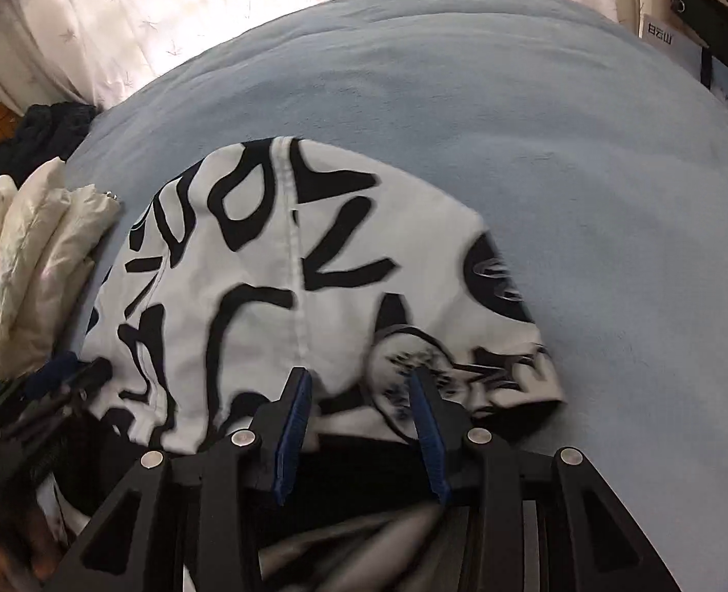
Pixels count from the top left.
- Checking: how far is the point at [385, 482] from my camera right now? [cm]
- 10.6 centimeters
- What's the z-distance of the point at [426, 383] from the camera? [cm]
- 10.3 centimeters
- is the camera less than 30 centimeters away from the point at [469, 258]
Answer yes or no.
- yes
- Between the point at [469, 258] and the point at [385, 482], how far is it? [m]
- 0.098 meters
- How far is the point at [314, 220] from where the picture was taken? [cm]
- 14.8 centimeters
